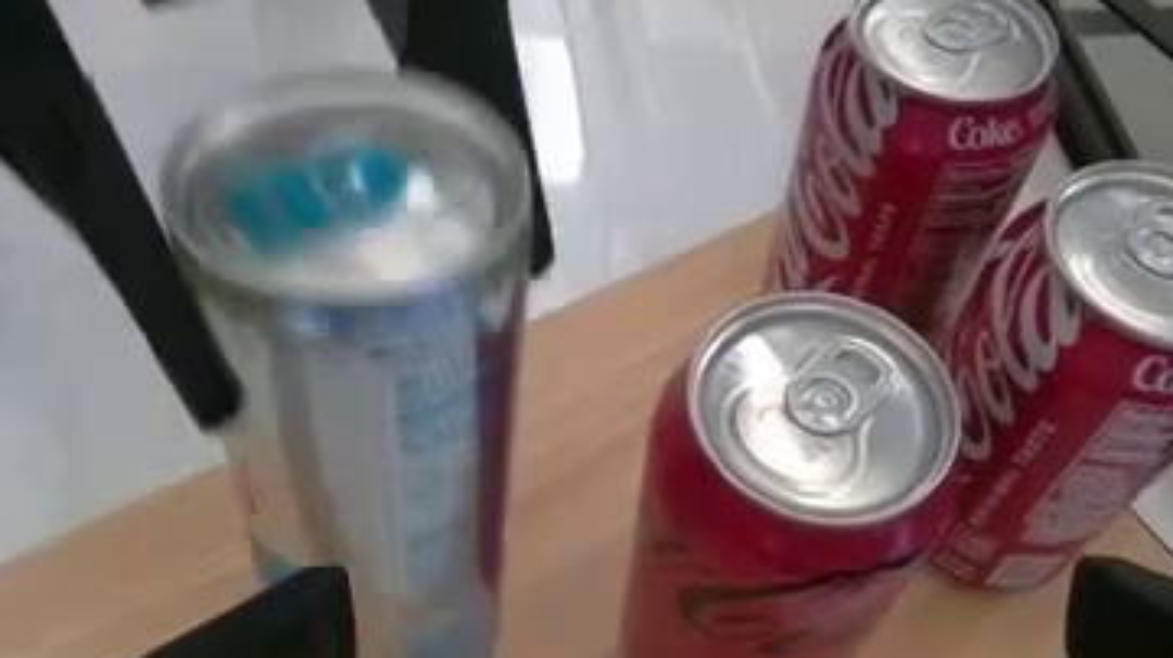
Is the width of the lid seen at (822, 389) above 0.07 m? No
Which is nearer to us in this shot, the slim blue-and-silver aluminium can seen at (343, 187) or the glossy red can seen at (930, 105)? The slim blue-and-silver aluminium can
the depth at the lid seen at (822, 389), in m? 0.211 m
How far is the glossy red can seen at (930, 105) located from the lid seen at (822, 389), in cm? 9.6 cm
